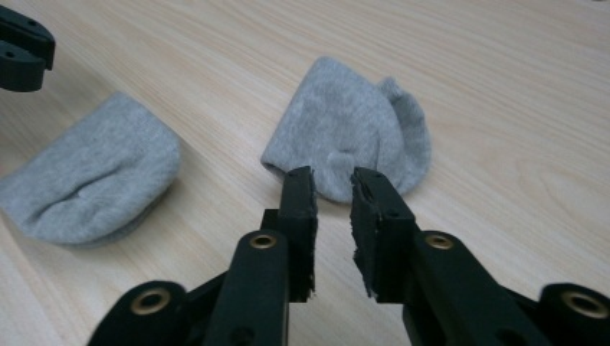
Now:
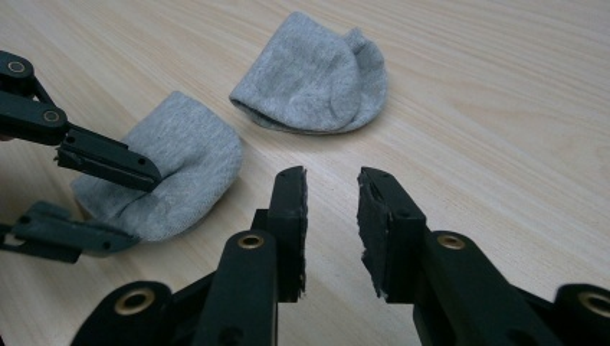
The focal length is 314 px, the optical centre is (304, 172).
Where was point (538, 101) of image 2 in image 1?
[472, 114]
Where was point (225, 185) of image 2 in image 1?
[159, 187]
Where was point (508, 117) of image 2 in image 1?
[445, 128]
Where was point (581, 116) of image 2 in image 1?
[508, 128]
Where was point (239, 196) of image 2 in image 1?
[178, 201]
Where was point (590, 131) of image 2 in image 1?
[515, 143]
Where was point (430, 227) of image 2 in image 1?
hidden
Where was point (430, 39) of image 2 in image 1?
[379, 52]
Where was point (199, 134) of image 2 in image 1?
[137, 136]
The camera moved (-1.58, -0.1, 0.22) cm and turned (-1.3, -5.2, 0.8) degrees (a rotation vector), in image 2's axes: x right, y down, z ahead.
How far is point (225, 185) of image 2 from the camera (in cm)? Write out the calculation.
Same point in image 1: (159, 187)
Lens distortion: small
Without the rotation = (159, 187) rotated by (1.3, 5.2, -0.8) degrees = (193, 181)
Shift in x = 193 − 225 = -32 px
Pixels from centre = 193 − 304 = -111 px
Depth = (focal length × move right − pixels from centre × move ahead) / shift = (314 × (-1.58) − (-111) × 0.22) / (-32) = (-496.12 − (-24.42)) / (-32) = -471.7 / (-32) = 14.7 cm
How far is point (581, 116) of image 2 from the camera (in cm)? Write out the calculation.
Same point in image 1: (508, 128)
Lens distortion: small
Without the rotation = (508, 128) rotated by (1.3, 5.2, -0.8) degrees = (551, 114)
Shift in x = 551 − 581 = -30 px
Pixels from centre = 551 − 304 = 247 px
Depth = (focal length × move right − pixels from centre × move ahead) / shift = (314 × (-1.58) − 247 × 0.22) / (-30) = (-496.12 − 54.34) / (-30) = -550.46 / (-30) = 18.3 cm
